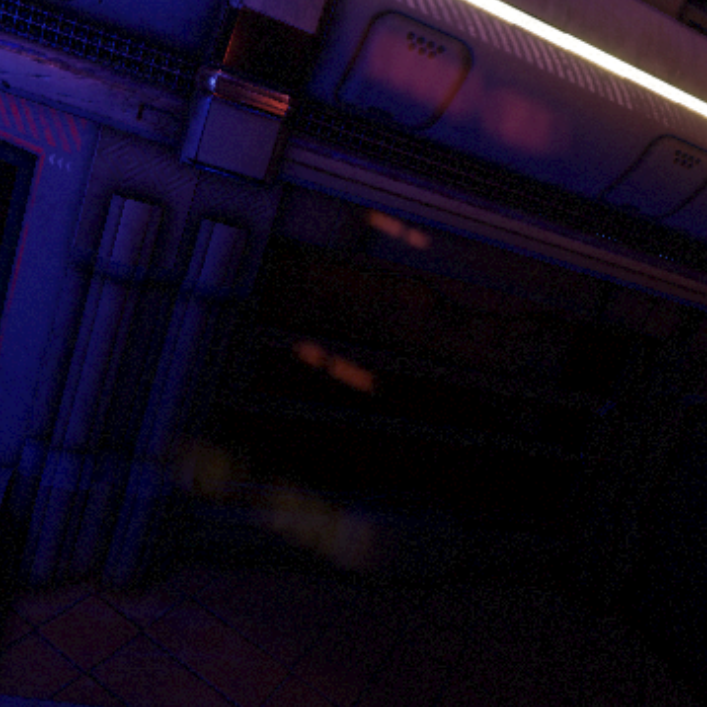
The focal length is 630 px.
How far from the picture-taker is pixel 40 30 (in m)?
3.02

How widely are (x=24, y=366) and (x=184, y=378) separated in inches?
40.5

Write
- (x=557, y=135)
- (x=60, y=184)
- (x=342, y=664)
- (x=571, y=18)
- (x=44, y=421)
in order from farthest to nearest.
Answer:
1. (x=342, y=664)
2. (x=44, y=421)
3. (x=60, y=184)
4. (x=557, y=135)
5. (x=571, y=18)

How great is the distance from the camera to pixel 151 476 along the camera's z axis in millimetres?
4380

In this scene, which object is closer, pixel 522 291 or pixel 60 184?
pixel 60 184

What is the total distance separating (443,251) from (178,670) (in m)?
3.29

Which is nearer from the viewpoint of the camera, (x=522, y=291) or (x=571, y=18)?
(x=571, y=18)

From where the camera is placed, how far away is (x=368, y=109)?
11.1ft

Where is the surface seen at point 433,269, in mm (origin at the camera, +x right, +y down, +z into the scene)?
(620, -675, 4806)

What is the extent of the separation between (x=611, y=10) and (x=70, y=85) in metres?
2.93

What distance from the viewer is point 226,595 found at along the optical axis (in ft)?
15.8

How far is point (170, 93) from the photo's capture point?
314 cm

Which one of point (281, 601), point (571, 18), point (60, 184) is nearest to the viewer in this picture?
point (571, 18)

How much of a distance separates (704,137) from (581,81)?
990 millimetres

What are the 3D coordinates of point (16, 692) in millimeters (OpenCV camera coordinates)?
(-1808, 1789, 3680)

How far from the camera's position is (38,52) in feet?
9.76

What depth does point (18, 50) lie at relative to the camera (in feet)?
9.69

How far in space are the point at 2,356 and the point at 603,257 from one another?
411 cm

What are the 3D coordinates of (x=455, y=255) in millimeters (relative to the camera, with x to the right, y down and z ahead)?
(791, -784, 4813)

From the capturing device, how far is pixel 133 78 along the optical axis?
3101mm

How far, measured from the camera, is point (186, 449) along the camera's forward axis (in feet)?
15.1

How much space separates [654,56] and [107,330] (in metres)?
3.67

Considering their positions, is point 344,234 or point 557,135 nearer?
point 557,135
